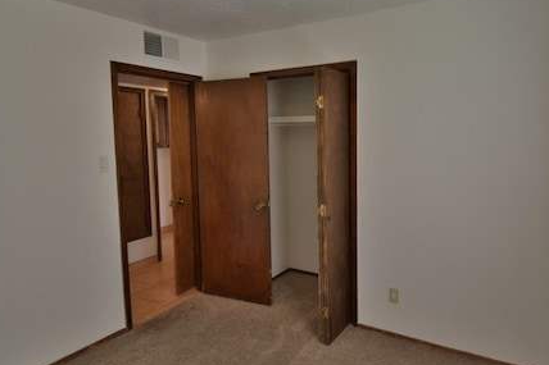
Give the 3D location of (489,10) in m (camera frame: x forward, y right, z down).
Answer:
(2.22, 1.38, -1.10)

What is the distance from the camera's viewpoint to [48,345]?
9.00ft

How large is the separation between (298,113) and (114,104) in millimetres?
1735

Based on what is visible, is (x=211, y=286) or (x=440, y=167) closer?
(x=440, y=167)

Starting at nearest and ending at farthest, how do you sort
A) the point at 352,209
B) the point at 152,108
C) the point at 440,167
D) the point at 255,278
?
the point at 440,167 < the point at 352,209 < the point at 255,278 < the point at 152,108

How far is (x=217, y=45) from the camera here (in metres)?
3.70

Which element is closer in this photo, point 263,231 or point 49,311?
point 49,311

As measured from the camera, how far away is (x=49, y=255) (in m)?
2.73

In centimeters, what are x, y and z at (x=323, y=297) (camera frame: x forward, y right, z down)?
(273, 37, 84)

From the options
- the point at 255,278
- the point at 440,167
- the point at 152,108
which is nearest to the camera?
the point at 440,167

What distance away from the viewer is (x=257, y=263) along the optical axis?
11.6 ft

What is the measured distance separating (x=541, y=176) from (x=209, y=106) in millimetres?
2761

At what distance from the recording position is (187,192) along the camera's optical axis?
12.7ft

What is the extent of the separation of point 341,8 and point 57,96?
82.2 inches

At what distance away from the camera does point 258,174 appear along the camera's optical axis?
11.2 ft

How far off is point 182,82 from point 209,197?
116 centimetres

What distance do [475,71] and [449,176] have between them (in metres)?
0.72

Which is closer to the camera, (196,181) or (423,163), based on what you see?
(423,163)

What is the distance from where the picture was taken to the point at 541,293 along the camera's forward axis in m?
2.21

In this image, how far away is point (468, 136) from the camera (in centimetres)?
237

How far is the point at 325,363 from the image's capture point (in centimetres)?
257

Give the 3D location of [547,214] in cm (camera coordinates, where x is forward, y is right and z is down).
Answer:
(215, 169, 20)

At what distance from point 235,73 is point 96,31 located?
119 centimetres
